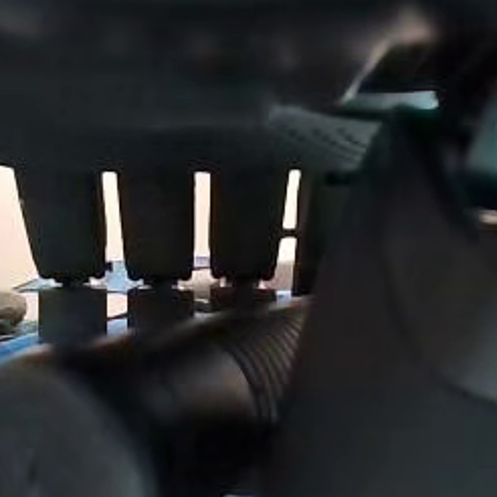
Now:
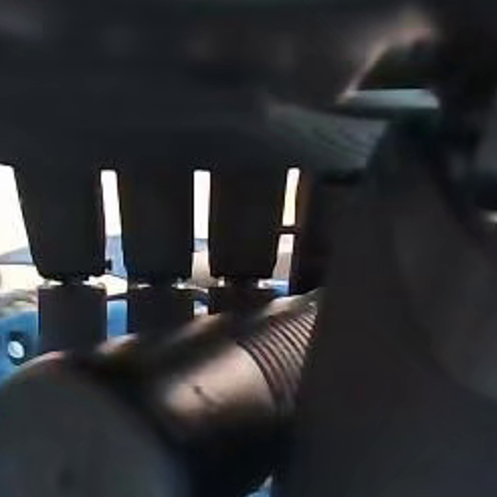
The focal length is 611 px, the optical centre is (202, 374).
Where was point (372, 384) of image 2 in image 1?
on the gripper
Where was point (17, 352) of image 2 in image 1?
hidden
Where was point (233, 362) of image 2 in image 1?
moved
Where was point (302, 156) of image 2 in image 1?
on the gripper
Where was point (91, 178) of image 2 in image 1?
on the gripper
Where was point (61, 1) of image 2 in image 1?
on the gripper
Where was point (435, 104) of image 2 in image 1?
on the gripper
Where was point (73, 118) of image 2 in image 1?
on the gripper
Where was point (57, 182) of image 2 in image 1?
on the gripper
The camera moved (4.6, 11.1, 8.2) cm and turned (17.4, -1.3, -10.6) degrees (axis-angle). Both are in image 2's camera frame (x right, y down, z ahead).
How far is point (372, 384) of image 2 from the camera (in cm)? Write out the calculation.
In image 1: it moves with the camera, so can't triangulate
Estimated depth ~ 6.1 cm
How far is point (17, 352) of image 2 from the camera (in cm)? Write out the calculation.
In image 1: hidden, so can't triangulate
Estimated depth ~ 17.7 cm
